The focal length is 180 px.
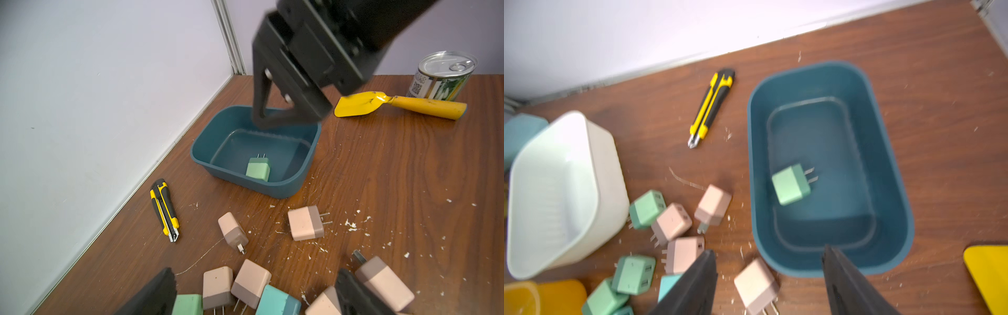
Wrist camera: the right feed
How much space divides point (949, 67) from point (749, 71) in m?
0.357

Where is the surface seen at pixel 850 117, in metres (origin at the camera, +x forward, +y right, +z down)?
(0.275, 0.136, -0.059)

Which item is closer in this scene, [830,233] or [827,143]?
[830,233]

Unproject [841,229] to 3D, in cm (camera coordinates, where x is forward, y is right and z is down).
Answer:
(23.9, 10.5, 9.0)

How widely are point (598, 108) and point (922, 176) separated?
69.8 cm

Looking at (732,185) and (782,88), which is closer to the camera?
(782,88)

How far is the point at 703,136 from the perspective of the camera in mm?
337

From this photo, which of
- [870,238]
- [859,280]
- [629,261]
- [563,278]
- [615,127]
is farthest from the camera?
[615,127]

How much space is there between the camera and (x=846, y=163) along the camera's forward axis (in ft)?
0.864

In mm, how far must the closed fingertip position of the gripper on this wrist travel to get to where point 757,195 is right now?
126

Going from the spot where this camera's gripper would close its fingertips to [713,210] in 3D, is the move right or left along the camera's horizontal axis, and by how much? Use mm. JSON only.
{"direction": "left", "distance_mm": 71}

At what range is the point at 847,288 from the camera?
0.069 meters

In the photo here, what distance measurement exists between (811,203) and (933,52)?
1.095 feet

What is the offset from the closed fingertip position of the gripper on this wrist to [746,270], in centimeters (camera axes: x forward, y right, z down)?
(13.4, -2.3, 8.5)

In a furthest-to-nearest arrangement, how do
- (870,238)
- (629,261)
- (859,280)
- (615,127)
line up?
(615,127)
(629,261)
(870,238)
(859,280)

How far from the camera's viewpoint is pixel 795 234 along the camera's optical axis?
25.1 centimetres

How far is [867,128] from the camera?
23.6 cm

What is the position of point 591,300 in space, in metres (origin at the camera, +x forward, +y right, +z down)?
(0.263, -0.258, 0.198)

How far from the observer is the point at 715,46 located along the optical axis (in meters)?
0.406

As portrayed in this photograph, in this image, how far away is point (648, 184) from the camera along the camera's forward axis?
34.2cm

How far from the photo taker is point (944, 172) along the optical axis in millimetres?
240

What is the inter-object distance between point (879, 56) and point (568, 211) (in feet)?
2.242

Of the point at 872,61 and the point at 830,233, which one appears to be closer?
the point at 830,233

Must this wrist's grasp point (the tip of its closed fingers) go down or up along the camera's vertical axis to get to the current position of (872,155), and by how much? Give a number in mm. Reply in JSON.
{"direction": "up", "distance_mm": 54}

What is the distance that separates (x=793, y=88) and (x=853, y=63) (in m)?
0.158

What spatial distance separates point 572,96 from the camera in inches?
19.29

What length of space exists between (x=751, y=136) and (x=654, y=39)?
1.117ft
